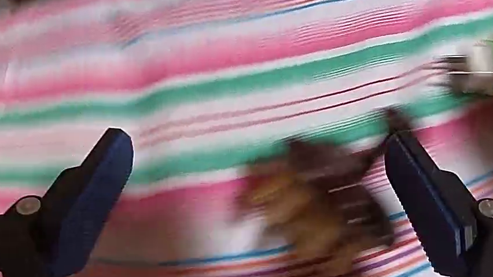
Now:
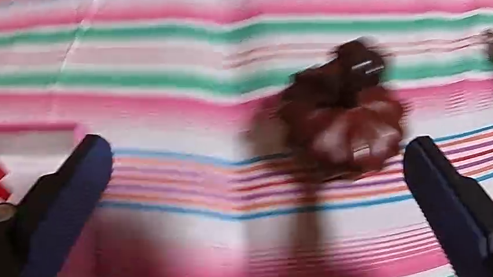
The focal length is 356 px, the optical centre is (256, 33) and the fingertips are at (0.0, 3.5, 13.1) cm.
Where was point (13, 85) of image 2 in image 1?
out of view
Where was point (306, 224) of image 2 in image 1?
out of view
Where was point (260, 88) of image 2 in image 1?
[169, 177]
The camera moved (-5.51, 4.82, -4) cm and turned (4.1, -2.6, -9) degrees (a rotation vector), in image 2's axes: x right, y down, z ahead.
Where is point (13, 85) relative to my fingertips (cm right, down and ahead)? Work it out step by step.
Same point in image 1: out of view, so can't triangulate
Depth ≈ 21.4 cm
Right of the camera ≈ -17.8 cm
Down from the camera ≈ 3.8 cm
Offset = (right, down, depth) - fingertips = (-17.8, 3.8, 21.4) - (0.0, 3.5, 13.1) = (-17.8, 0.3, 8.3) cm
Is that point where the fingertips would close? no
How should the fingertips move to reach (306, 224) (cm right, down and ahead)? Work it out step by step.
Same point in image 1: out of view, so can't triangulate
Depth ≈ 14.9 cm
Right of the camera ≈ 2.4 cm
Down from the camera ≈ 9.0 cm
Offset = (right, down, depth) - fingertips = (2.4, 9.0, 14.9) - (0.0, 3.5, 13.1) = (2.4, 5.5, 1.8) cm
Is that point where the fingertips would close? no
